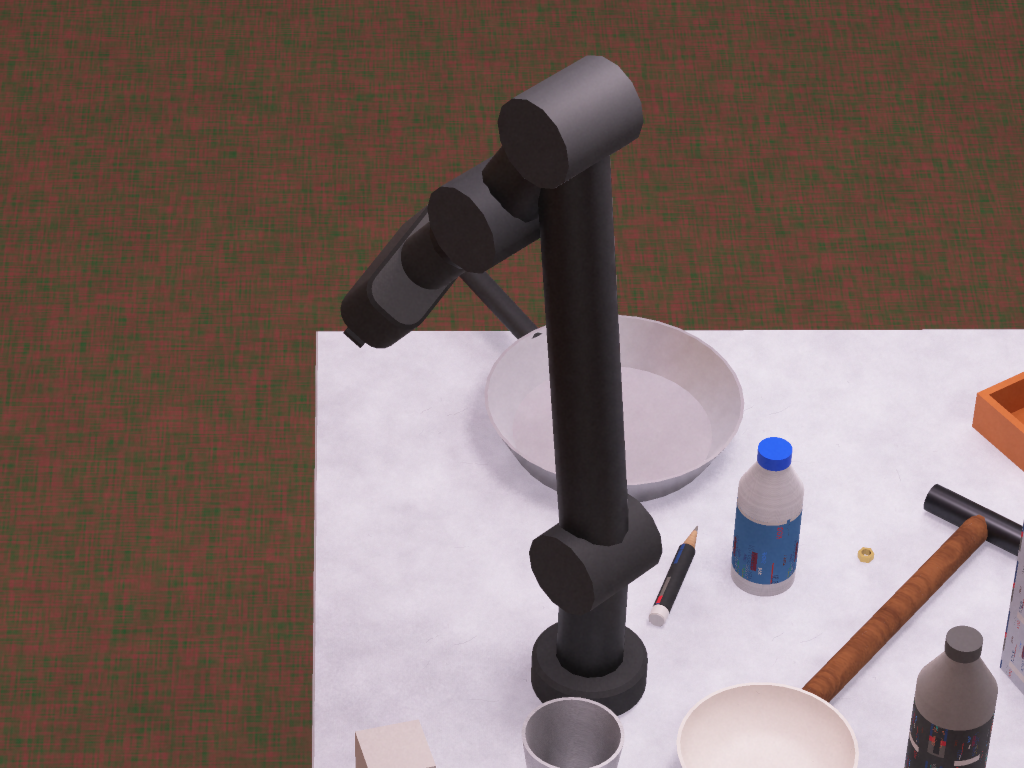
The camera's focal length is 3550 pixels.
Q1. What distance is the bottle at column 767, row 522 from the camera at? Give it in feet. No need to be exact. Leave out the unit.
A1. 10

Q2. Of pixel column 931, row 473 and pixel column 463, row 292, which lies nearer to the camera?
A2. pixel column 931, row 473

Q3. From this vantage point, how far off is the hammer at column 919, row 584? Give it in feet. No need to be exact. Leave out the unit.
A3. 10

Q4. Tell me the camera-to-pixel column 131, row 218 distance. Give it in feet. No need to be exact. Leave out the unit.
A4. 15

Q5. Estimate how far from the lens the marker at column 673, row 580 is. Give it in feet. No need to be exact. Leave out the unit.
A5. 10

